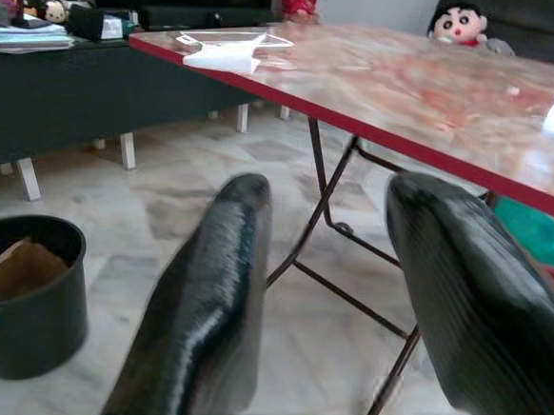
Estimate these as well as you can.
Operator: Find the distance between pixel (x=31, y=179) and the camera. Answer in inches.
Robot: approx. 53.7 in
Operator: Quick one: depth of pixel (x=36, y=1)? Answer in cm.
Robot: approx. 114.4 cm
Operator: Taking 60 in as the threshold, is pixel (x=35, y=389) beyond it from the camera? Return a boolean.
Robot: false
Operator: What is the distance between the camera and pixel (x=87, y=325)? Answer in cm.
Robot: approx. 96.5 cm
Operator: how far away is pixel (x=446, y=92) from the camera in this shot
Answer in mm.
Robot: approx. 564 mm
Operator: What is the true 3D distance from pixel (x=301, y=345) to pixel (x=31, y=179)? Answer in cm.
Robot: approx. 109.0 cm
